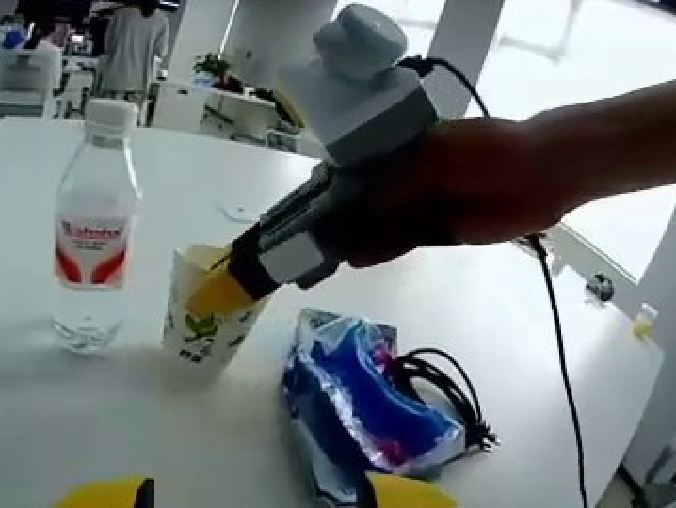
What distance separates the flat white strip at x=240, y=215 from the blue plastic packet at x=360, y=394?
38.5 cm.

What distance separates the blue plastic packet at x=360, y=394 from the camera?
28.2 cm.

What's the z-distance of the point at x=80, y=222 from the camera?
19.2 cm.

Which one is deeper in the image, the flat white strip at x=240, y=215 or the point at x=72, y=217?
The flat white strip at x=240, y=215.

The point at x=225, y=123 or the point at x=181, y=128, which one's closer?
The point at x=181, y=128.

